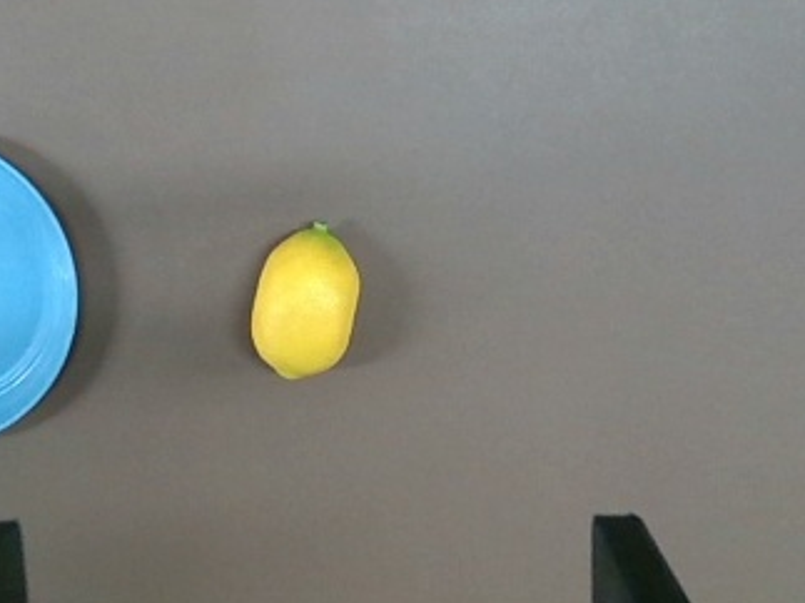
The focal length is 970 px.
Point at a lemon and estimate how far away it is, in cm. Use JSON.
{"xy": [305, 302], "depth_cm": 54.8}
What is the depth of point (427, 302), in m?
0.606
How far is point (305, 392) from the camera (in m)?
0.614
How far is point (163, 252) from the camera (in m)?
0.609
